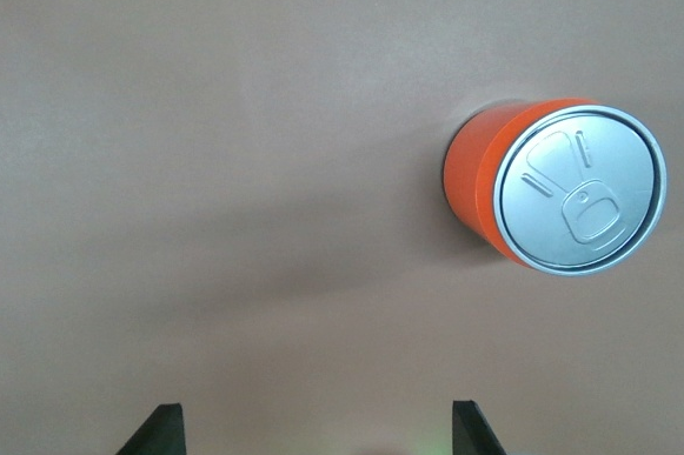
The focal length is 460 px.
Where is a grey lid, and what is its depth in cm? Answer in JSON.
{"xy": [583, 179], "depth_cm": 42.5}
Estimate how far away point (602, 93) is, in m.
0.59
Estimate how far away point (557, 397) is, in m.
0.71
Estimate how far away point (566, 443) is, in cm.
73.7
